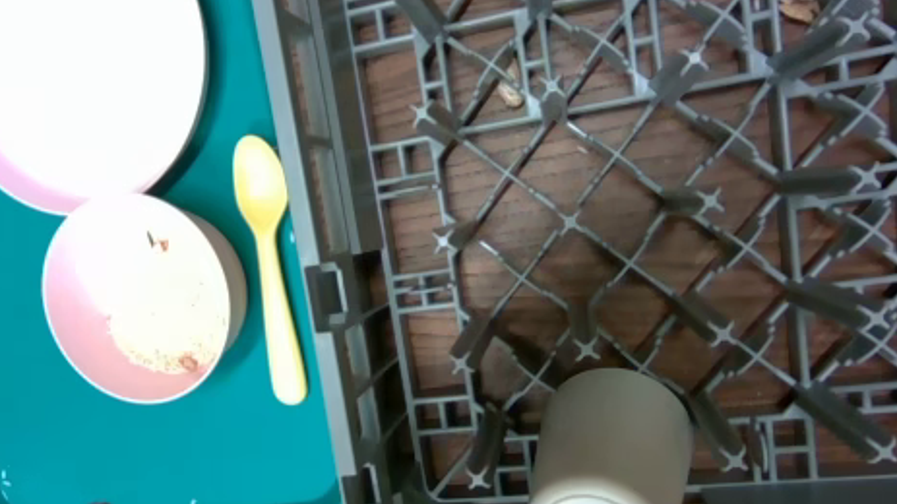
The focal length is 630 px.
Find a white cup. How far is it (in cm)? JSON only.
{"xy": [617, 425], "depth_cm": 27.3}
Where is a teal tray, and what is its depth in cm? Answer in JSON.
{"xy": [212, 464], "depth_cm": 41.5}
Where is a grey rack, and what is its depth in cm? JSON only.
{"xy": [698, 233], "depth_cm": 31.8}
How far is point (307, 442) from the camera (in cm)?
39.6
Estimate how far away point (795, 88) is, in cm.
29.0
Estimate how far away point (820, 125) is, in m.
0.295
